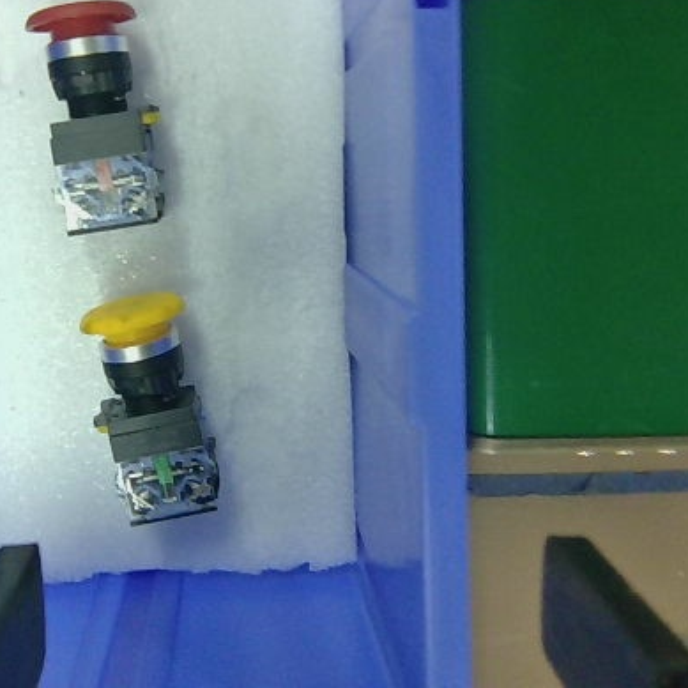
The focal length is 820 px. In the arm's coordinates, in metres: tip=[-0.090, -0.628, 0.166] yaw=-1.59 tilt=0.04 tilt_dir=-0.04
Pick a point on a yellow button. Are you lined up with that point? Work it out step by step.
Yellow button: pixel (133, 321)
Where the gripper would land: (257, 385)
Gap right in the picture ≈ -0.045 m
Gap up in the picture ≈ 0.029 m
Picture right, in the arm's axes = (cos(yaw), sin(yaw)) = (cos(-1.59), sin(-1.59)) = (-0.019, -1.000)
Picture up, in the arm's axes = (-sin(yaw), cos(yaw)) = (1.000, -0.019)
Move = gap right × picture right + gap up × picture up = -0.045 × (-0.019, -1.000) + 0.029 × (1.000, -0.019) = (0.030, 0.044) m
Target = tip + move = (-0.090, -0.628) + (0.030, 0.044) = (-0.060, -0.584) m
Distance to move = √(0.030² + 0.044²) = 0.053 m
Lined up (within 0.02 m)? 0.053 ≥ 0.02, so no
